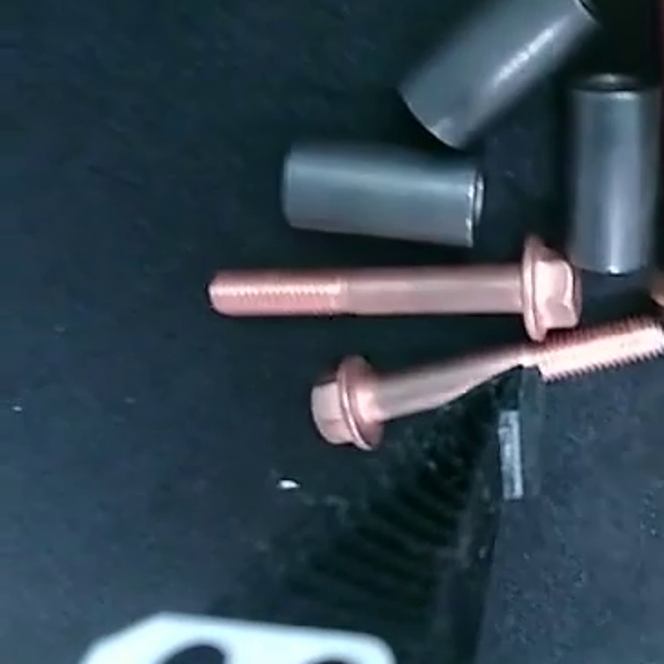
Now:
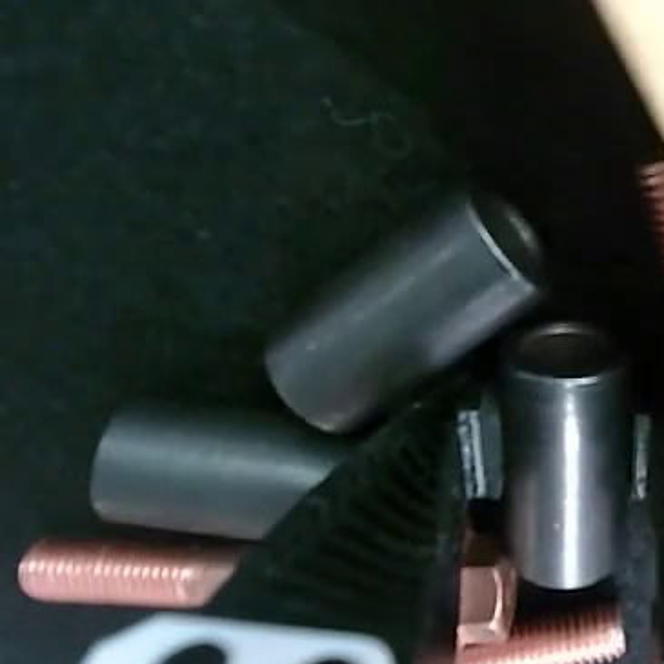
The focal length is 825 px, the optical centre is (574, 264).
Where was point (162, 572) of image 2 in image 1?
[320, 289]
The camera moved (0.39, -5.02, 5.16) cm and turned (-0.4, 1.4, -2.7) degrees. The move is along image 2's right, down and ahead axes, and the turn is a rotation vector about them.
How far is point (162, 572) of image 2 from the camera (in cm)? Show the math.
In image 1: (320, 289)
Lens distortion: small
With the camera's turn undone = (320, 289) rotated by (0.4, -1.4, 2.7) degrees = (297, 271)
Shift in y = 271 - 572 = -301 px
Pixels from centre = 271 - 264 = 7 px
Depth = (focal length * move down - pixels from centre * move ahead) / shift = (825 * (-5.02) - 7 * 5.16) / (-301) = (-4141.5 - 36.12) / (-301) = -4177.62 / (-301) = 13.9 cm
